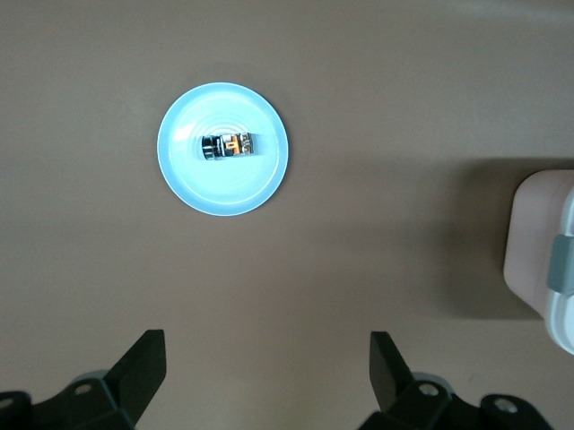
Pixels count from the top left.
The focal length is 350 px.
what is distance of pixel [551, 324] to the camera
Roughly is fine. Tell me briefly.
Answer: The camera is separated from pixel [551, 324] by 406 mm.
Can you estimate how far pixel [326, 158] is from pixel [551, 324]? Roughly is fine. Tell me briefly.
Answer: The distance of pixel [551, 324] from pixel [326, 158] is about 348 mm.
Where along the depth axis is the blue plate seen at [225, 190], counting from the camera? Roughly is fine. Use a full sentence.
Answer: The depth of the blue plate seen at [225, 190] is 513 mm.
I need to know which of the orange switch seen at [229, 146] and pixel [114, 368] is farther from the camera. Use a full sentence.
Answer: When the orange switch seen at [229, 146] and pixel [114, 368] are compared by camera distance, the farther is the orange switch seen at [229, 146].
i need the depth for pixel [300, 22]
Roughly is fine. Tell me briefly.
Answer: The z-distance from the camera to pixel [300, 22] is 472 mm.
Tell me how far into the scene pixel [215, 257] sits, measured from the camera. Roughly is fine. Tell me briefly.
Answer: Along the camera's viewing axis, pixel [215, 257] is 539 mm out.
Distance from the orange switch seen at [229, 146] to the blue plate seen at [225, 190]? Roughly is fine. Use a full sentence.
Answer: The segment joining the blue plate seen at [225, 190] and the orange switch seen at [229, 146] has a length of 72 mm.
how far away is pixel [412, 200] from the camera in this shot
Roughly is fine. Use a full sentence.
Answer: From where the picture was taken, pixel [412, 200] is about 521 mm away.
